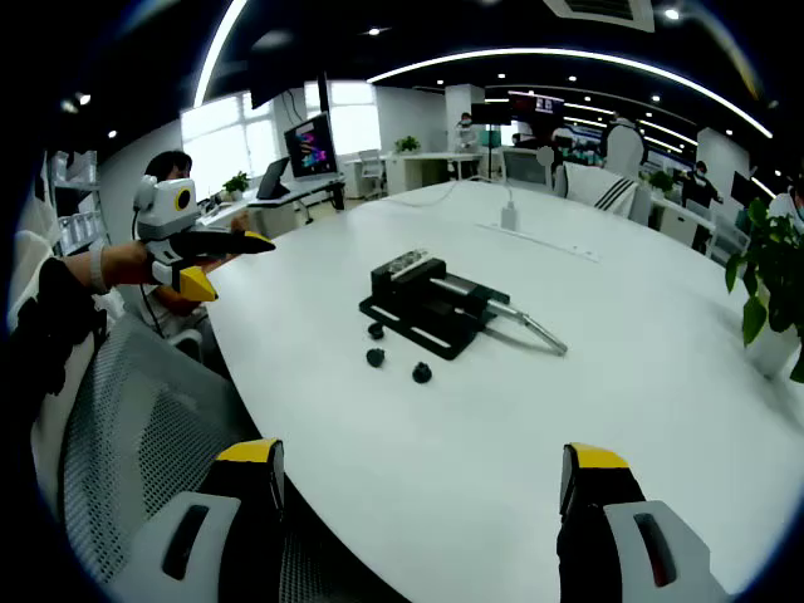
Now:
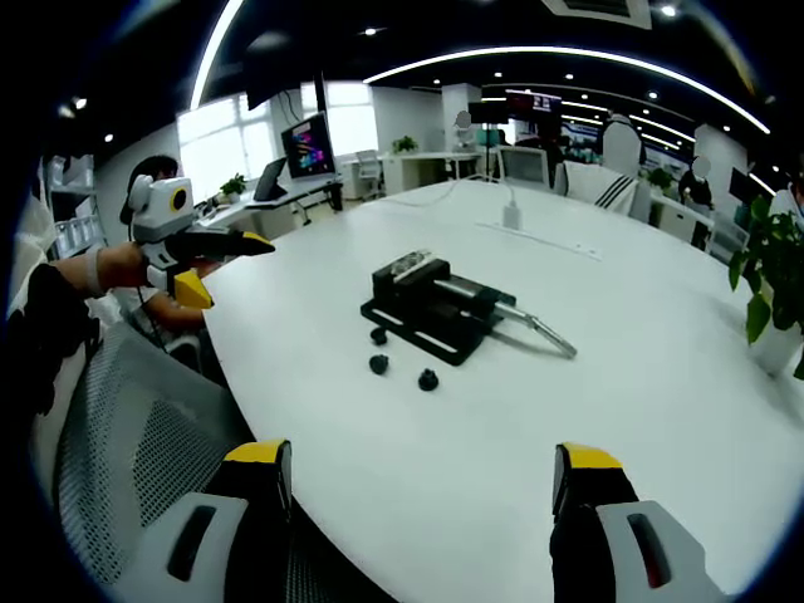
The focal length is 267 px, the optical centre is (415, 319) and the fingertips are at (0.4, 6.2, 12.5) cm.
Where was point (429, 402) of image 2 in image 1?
[424, 397]
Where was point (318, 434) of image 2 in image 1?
[316, 425]
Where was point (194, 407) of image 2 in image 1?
[197, 397]
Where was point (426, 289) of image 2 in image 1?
[422, 287]
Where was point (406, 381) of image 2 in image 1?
[402, 374]
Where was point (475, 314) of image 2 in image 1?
[468, 311]
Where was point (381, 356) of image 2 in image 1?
[378, 350]
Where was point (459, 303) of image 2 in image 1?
[453, 300]
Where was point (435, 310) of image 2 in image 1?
[430, 307]
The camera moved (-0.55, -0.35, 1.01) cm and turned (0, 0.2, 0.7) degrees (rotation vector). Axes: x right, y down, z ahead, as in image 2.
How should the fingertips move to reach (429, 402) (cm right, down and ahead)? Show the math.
In image 1: (424, 397)
Lens distortion: small
Without the rotation = (424, 397) rotated by (0, -0.2, -0.7) degrees = (424, 397)
Disparity in x = 424 - 429 = -5 px, too small to triangulate
Estimated depth ~ 22.1 cm
Right of the camera ~ 1.2 cm
Down from the camera ~ 7.1 cm
Offset = (right, down, depth) - fingertips = (1.2, 7.1, 22.1) - (0.4, 6.2, 12.5) = (0.8, 0.9, 9.6) cm
Between the fingers? no
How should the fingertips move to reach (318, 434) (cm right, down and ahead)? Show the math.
In image 1: (316, 425)
Lens distortion: too large to triangulate
Estimated depth ~ 20.0 cm
Right of the camera ~ -8.2 cm
Down from the camera ~ 9.7 cm
Offset = (right, down, depth) - fingertips = (-8.2, 9.7, 20.0) - (0.4, 6.2, 12.5) = (-8.6, 3.5, 7.5) cm
Between the fingers? no
